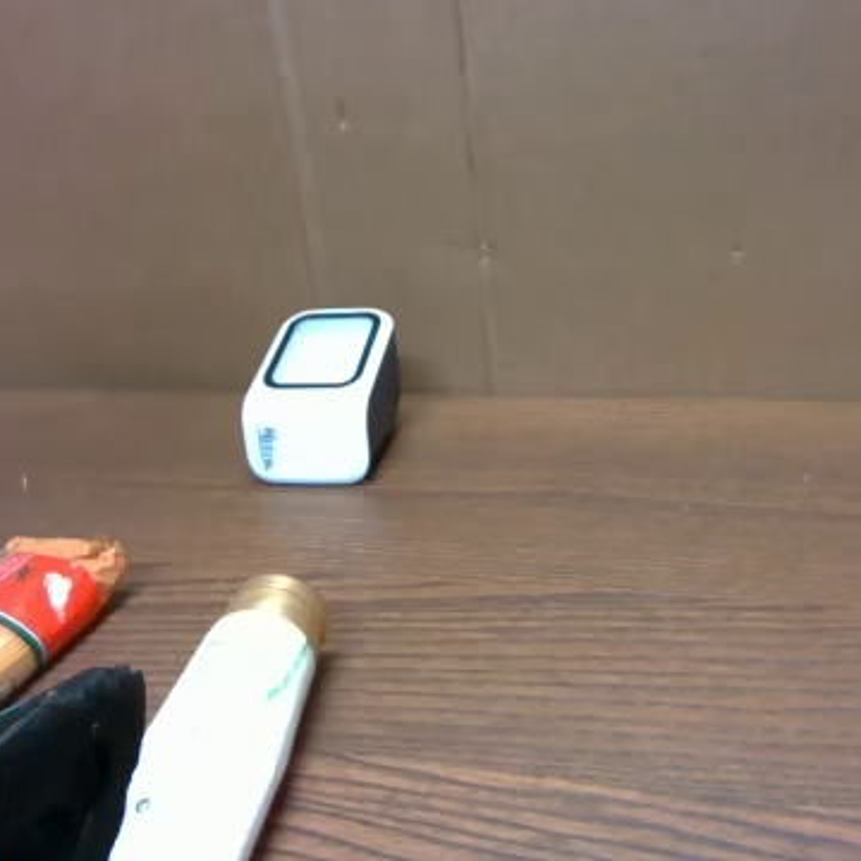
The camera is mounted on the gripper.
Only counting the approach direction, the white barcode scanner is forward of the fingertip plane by 0.41m.
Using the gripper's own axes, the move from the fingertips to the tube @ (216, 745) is 0.11m to the left, 0.16m down and 0.14m forward.
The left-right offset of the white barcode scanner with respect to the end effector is 0.13m to the left.
